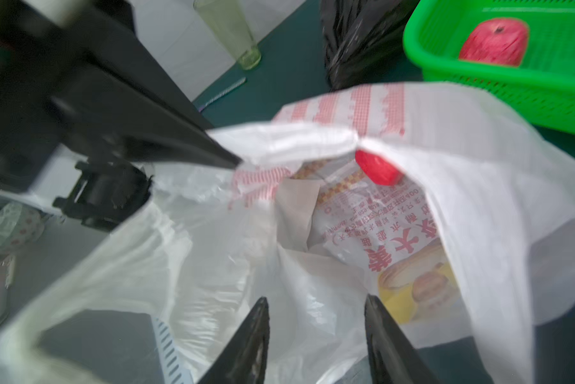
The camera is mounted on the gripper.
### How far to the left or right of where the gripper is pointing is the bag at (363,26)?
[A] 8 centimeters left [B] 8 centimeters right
[B] 8 centimeters right

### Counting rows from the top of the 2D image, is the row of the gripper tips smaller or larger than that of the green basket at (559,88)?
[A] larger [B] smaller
[A] larger

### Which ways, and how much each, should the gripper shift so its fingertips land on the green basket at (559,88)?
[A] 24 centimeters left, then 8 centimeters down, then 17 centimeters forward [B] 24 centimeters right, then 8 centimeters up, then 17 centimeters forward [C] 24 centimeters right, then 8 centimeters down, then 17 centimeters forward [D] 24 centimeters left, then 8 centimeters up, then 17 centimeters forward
[B] 24 centimeters right, then 8 centimeters up, then 17 centimeters forward

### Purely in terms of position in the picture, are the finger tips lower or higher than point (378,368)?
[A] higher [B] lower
[A] higher

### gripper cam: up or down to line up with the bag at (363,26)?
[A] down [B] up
[B] up

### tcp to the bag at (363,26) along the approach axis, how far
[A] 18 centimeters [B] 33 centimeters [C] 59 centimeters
[B] 33 centimeters

